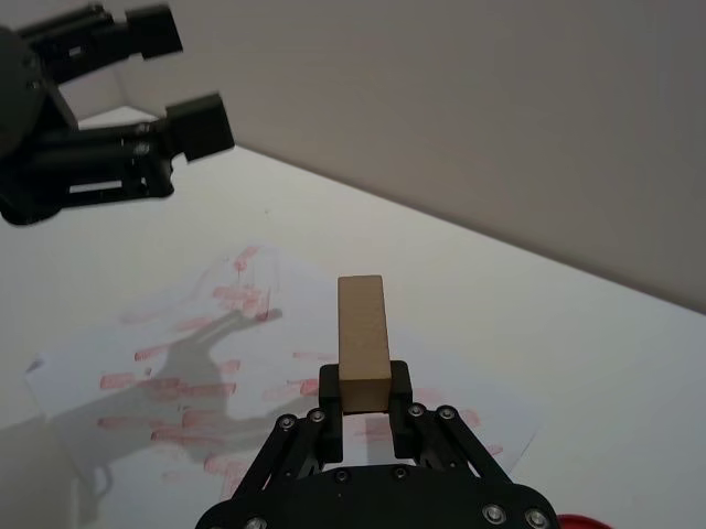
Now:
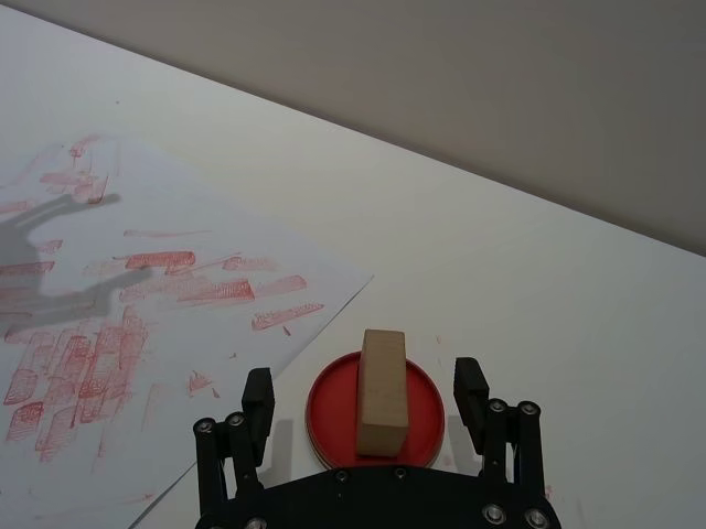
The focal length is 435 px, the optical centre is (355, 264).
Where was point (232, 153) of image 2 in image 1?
[379, 266]
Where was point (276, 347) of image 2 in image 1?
hidden
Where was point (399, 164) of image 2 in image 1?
[548, 279]
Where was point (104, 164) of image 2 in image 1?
[265, 278]
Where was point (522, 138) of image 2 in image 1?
[687, 255]
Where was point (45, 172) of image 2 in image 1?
[216, 286]
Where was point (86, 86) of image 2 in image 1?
[239, 196]
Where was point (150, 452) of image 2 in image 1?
out of view
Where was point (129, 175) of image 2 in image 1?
[289, 290]
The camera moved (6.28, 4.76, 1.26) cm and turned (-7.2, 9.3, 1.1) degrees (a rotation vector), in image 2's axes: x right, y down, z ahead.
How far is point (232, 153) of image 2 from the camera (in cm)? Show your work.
Same point in image 1: (379, 266)
Lens distortion: small
With the camera's turn undone = (379, 266) rotated by (7.2, -9.3, -1.1) degrees = (308, 211)
Shift in x = 308 - 232 = 76 px
Pixels from centre = 308 - 355 = -47 px
Depth = (focal length * move right - pixels from centre * move ahead) / shift = (435 * 6.28 - (-47) * 1.26) / 76 = (2731.8 - (-59.22)) / 76 = 2791.02 / 76 = 36.7 cm
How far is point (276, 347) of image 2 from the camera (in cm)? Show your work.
Same point in image 1: hidden, so can't triangulate
Depth ≈ 23.6 cm
